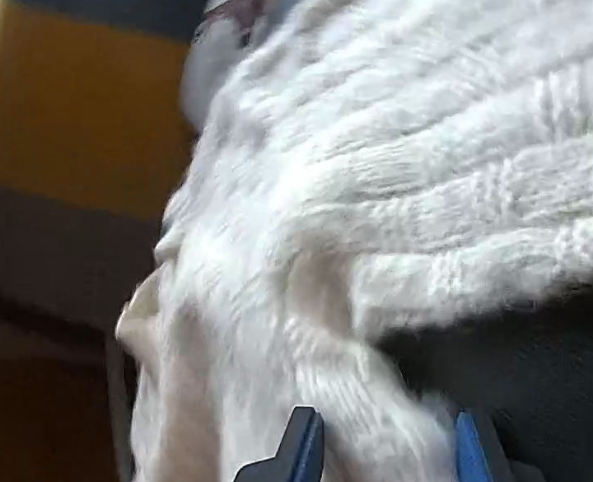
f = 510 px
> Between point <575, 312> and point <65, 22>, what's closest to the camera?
point <575, 312>
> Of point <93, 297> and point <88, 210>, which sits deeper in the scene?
point <93, 297>
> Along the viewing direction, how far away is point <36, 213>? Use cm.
100.7
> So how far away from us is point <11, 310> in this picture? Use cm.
132.3
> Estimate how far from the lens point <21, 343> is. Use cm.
144.2
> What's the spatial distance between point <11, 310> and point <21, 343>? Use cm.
17.6
